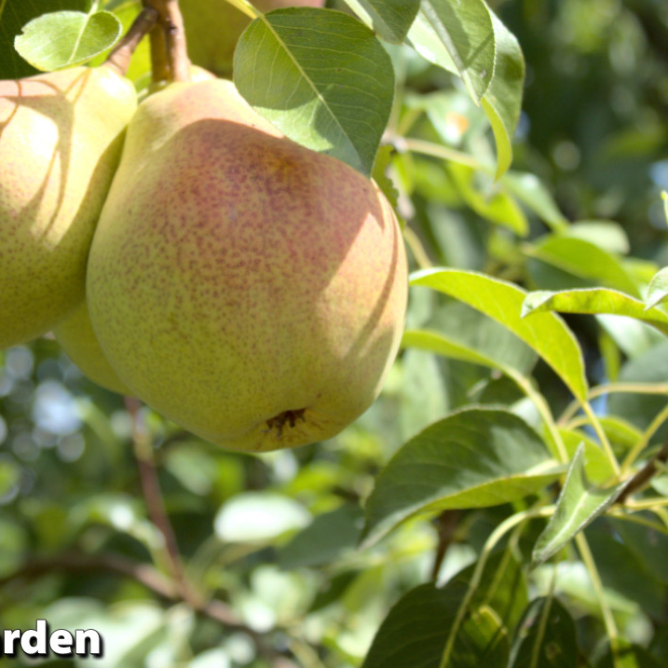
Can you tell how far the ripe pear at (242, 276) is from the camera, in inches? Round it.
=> 12
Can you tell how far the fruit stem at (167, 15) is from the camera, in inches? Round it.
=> 14
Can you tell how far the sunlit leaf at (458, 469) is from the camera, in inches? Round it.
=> 15
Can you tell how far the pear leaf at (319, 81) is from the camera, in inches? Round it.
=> 13
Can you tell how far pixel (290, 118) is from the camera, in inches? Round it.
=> 12
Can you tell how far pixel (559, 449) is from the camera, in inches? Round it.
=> 15
